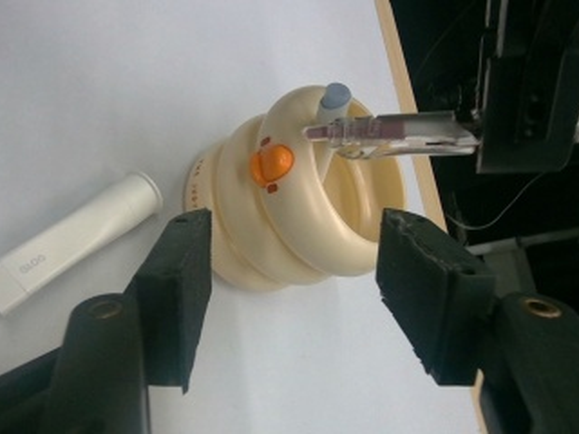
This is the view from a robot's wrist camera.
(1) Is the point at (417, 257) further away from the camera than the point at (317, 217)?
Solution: No.
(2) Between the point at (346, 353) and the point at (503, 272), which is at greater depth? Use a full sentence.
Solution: Between the point at (346, 353) and the point at (503, 272), the more distant from the lens is the point at (503, 272).
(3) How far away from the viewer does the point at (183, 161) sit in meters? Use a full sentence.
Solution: The point at (183, 161) has a depth from the camera of 0.245 m.
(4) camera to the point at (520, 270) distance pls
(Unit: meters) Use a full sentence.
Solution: From where the picture was taken, the point at (520, 270) is about 1.551 m away.
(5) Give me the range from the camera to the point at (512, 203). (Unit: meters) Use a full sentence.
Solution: From the viewpoint of this photo, the point at (512, 203) is 1.491 m away.
